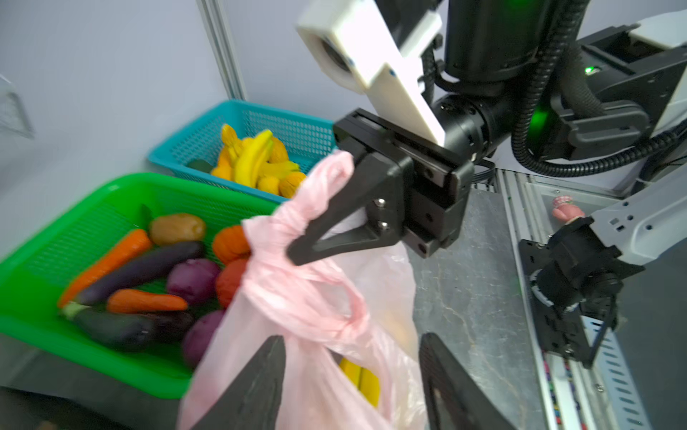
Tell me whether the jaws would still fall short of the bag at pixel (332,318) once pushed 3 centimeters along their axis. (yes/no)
yes
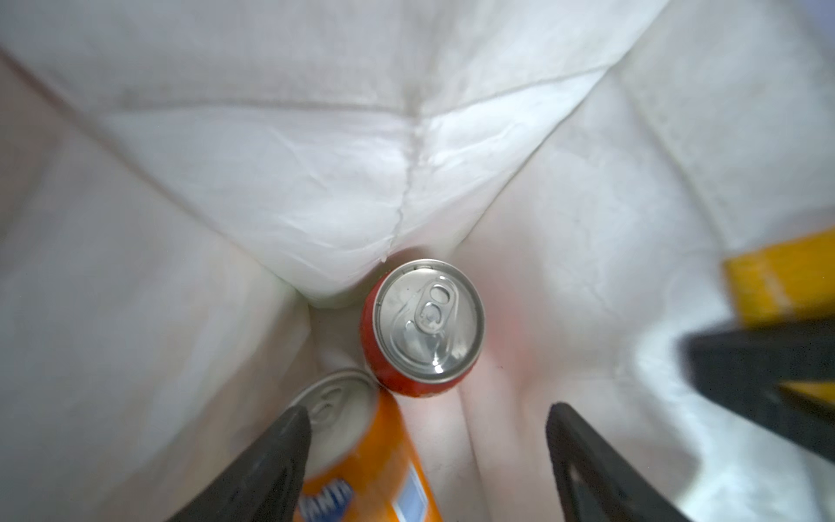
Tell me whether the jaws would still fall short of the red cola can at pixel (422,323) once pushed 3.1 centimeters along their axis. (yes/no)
yes
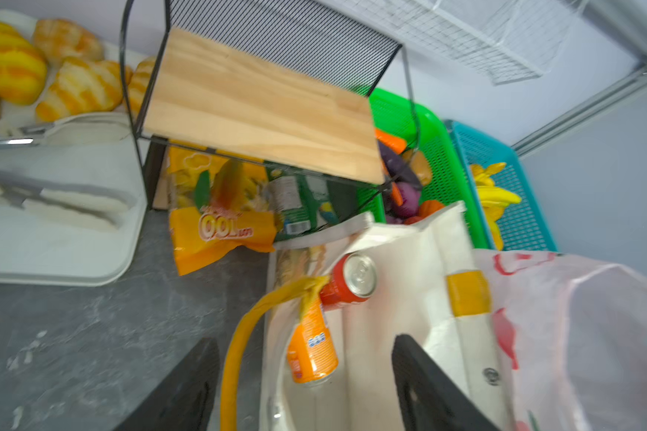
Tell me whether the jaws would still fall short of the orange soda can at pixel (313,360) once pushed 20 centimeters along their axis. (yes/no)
no
